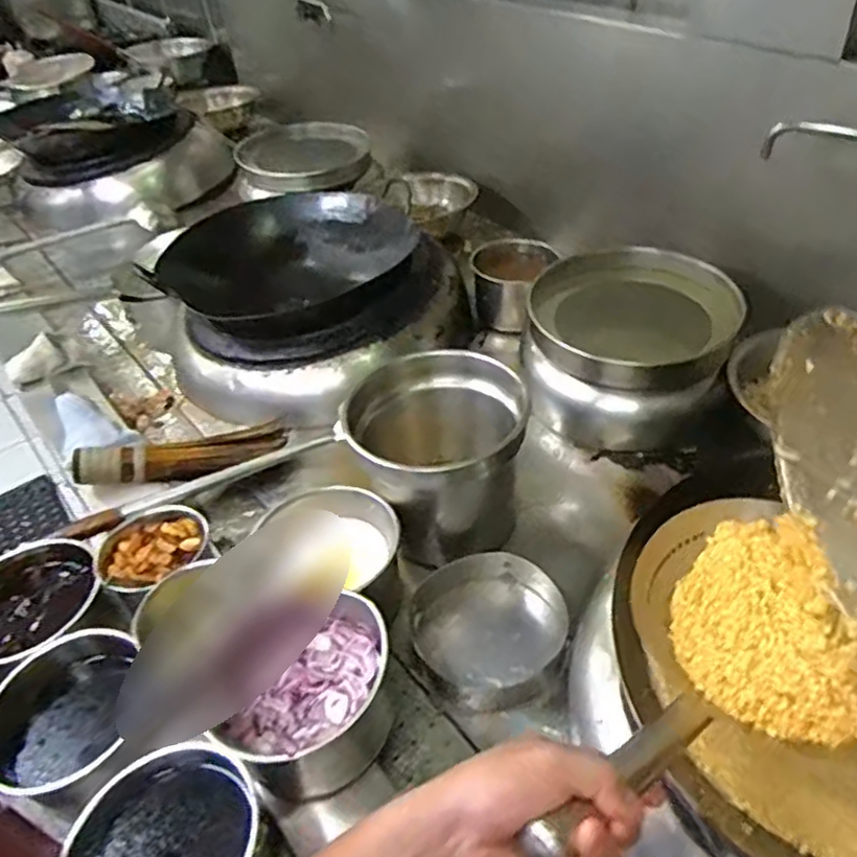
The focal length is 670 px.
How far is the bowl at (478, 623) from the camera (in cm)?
83.6
